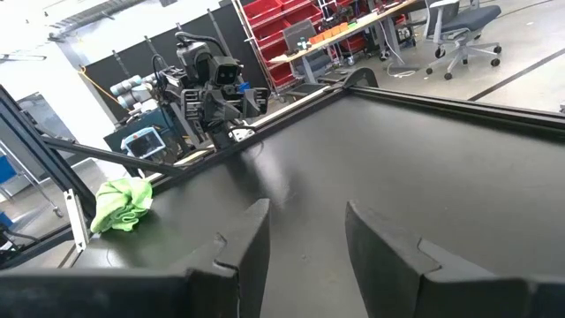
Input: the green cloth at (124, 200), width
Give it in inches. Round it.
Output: The green cloth at (124, 200): about 4 inches.
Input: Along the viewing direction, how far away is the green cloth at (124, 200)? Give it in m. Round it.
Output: About 0.61 meters from the camera.
